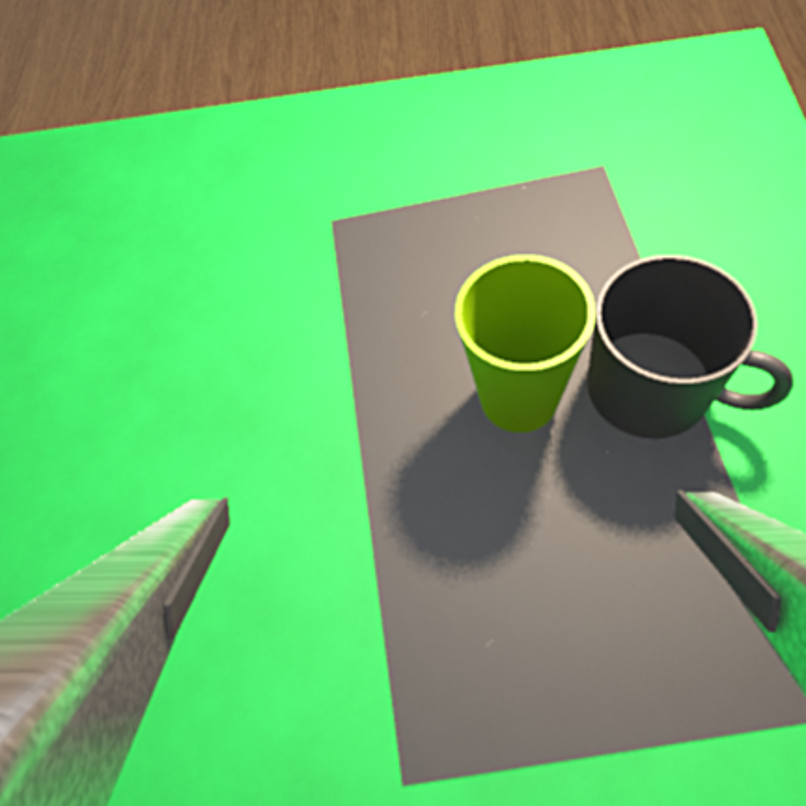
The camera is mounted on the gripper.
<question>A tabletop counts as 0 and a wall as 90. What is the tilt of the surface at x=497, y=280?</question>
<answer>84 deg</answer>
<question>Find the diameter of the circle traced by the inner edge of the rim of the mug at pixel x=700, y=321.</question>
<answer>7.9 centimetres</answer>
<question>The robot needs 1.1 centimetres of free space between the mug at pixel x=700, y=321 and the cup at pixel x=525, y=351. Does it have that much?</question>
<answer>no</answer>
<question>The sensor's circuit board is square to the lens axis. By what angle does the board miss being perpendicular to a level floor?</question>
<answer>63 deg</answer>
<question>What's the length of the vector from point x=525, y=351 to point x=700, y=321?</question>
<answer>10.7 centimetres</answer>
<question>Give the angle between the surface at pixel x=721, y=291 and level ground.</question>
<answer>89 deg</answer>
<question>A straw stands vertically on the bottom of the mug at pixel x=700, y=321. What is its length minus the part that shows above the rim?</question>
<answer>7.8 centimetres</answer>
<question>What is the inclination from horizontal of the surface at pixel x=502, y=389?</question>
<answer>84 deg</answer>
